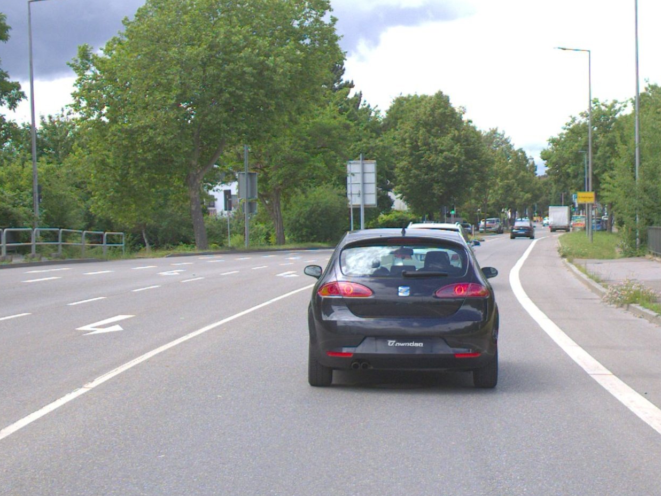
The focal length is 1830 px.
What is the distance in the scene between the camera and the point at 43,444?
11952mm

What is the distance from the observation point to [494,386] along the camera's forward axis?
1626 cm

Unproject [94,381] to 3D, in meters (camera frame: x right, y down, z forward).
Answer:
(-2.11, 1.18, 16.45)

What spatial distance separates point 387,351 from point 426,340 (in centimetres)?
35

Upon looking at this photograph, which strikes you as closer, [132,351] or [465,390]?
[465,390]

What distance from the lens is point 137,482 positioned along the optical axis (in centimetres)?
1033

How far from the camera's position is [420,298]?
15509 mm

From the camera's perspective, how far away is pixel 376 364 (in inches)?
616

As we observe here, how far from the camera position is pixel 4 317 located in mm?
26146

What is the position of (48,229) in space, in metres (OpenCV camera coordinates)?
(-10.39, -0.68, 67.80)

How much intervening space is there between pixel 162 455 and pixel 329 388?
15.1 ft

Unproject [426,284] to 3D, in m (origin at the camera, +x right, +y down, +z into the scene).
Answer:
(0.82, 0.30, 15.53)

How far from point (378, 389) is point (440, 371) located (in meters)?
0.61

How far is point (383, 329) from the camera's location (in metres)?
15.6

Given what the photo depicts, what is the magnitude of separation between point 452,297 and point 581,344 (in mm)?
6361

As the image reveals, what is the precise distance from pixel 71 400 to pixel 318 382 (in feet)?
9.07

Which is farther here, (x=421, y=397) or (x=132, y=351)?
(x=132, y=351)

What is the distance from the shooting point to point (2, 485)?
10.2m

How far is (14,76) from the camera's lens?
215ft

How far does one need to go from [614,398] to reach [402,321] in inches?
75.0
